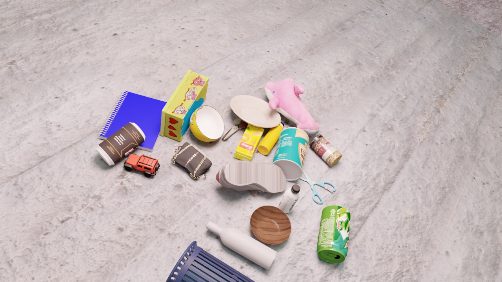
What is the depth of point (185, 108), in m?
1.138
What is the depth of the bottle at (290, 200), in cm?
104.0
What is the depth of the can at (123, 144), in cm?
104.6
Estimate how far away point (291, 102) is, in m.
1.198
